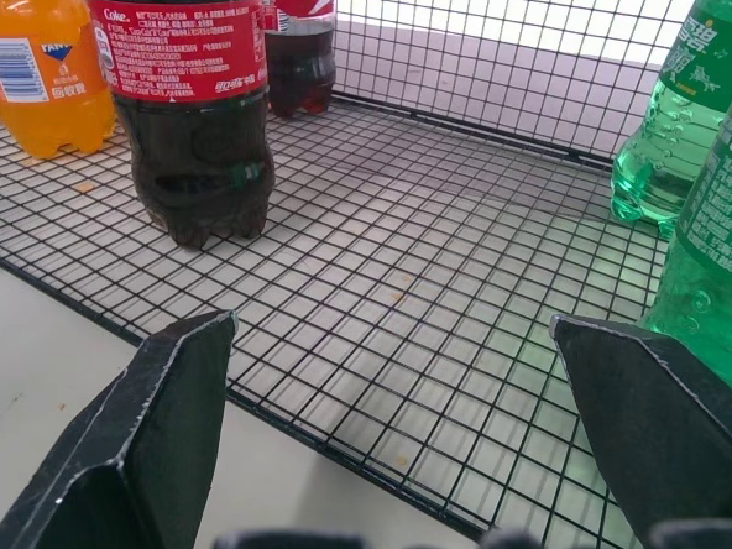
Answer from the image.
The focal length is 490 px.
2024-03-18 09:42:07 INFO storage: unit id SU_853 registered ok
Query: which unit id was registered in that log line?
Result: the unit id was SU_853.
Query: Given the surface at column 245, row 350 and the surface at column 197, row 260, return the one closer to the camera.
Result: The surface at column 245, row 350
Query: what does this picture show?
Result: it shows a gripper's two dark fingers in front of a black wire rack with soft drink bottles on it.
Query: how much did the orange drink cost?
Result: i can't tell its price from the photo.
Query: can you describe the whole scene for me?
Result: several plastic soda bottles stand on and around a black wire mesh rack over a pale surface, with dark cola and an orange drink on the left and green bottles on the right. two dark gripper fingers reach in from the bottom corners. the middle of the rack is empty.
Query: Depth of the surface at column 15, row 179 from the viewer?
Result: Around 10.6 inches
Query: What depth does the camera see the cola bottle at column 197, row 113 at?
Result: Around 7.6 inches
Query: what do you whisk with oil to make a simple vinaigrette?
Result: vinegar
